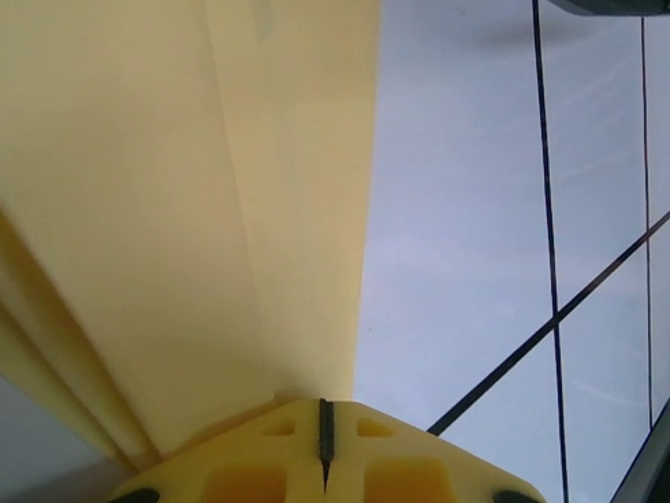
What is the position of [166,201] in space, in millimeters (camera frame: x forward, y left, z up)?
(75, 24, 7)

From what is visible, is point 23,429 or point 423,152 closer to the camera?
point 23,429

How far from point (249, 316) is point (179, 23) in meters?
0.045

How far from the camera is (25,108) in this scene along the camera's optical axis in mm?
61

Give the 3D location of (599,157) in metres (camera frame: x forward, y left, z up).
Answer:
(0.194, -0.094, 0.034)

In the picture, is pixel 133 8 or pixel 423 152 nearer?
pixel 133 8

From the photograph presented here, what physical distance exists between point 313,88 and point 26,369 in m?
0.061

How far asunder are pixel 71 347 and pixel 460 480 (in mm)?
51

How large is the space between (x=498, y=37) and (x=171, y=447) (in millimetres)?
121

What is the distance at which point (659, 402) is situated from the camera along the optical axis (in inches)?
11.02

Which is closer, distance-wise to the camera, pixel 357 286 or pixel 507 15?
pixel 357 286

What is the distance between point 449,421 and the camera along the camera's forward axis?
13.4 centimetres

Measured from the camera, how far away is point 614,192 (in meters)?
0.207

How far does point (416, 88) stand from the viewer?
0.114 meters

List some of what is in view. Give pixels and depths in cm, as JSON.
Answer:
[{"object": "creased paper", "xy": [130, 149], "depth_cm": 7.1}]

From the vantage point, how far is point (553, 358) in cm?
17.7

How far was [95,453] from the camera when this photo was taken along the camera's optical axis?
0.233ft

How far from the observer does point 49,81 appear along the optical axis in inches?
2.46
